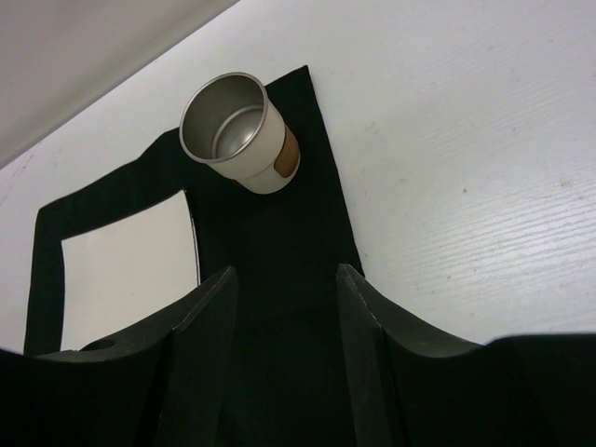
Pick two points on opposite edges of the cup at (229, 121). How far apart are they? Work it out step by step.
Real size ≈ 10.2 cm
Edge pixels: (189, 99), (299, 159)
Size in pixels = √((299 - 189)² + (159 - 99)²) = 125 px
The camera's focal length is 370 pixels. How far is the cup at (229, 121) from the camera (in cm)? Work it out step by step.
Distance from the camera = focal length · real size / size in pixels = 370 · 10.2 / 125 = 30.2 cm
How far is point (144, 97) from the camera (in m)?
0.478
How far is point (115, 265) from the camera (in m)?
0.404
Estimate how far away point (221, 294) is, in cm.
12.0
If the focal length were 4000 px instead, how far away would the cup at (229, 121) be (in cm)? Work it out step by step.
Distance from the camera = focal length · real size / size in pixels = 4000 · 10.2 / 125 = 326.4 cm
